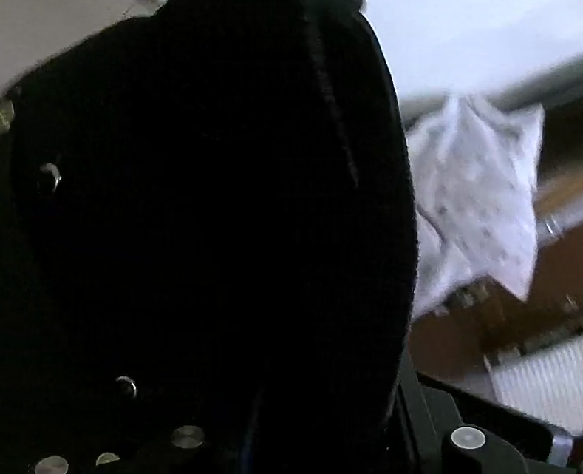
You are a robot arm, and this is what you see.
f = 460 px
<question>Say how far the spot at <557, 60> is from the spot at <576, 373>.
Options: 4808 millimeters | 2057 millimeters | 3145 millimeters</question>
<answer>3145 millimeters</answer>
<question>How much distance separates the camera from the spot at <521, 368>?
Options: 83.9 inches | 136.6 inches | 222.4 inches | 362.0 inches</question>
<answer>136.6 inches</answer>
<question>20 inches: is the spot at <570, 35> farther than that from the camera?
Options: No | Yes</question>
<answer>Yes</answer>
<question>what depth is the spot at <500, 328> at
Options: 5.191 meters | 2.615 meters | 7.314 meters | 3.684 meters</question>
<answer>3.684 meters</answer>
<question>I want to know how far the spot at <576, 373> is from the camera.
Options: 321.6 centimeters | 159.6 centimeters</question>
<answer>321.6 centimeters</answer>
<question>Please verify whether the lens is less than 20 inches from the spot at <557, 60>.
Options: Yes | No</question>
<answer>No</answer>
